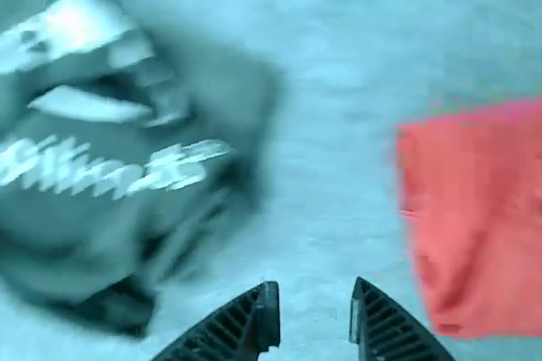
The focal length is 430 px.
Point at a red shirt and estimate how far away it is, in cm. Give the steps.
Pixel: (507, 204)
Edges: (504, 103), (507, 333)
Apparent span = √((507 − 504)² + (333 − 103)²) = 230 px
True span ≈ 12.4 cm
Distance = focal length × true span / apparent span = 430 × 12.4 / 230 = 23.2 cm
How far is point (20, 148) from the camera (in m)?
0.17
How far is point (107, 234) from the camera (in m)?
0.20
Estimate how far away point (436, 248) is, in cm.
22.0
